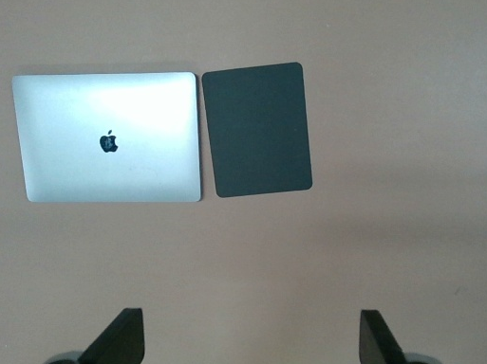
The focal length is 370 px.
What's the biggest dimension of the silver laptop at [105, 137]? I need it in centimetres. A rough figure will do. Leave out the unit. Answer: 30
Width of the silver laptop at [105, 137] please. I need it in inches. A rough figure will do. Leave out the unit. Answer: 8
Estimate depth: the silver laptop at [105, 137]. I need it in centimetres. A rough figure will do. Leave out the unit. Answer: 61
